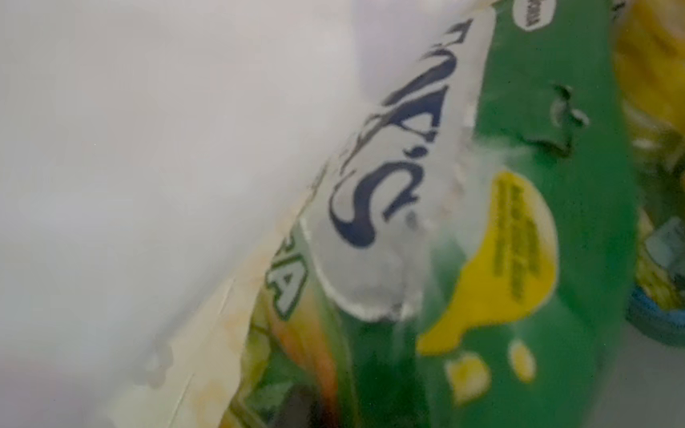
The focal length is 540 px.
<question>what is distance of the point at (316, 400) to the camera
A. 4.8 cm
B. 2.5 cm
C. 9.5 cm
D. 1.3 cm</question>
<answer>C. 9.5 cm</answer>
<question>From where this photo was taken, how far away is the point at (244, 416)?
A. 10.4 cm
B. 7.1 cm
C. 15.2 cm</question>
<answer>A. 10.4 cm</answer>
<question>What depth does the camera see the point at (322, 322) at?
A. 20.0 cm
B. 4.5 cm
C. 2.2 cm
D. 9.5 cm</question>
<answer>D. 9.5 cm</answer>
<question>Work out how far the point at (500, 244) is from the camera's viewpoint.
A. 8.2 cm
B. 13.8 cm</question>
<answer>A. 8.2 cm</answer>
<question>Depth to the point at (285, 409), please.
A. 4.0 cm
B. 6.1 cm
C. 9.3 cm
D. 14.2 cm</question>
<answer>C. 9.3 cm</answer>
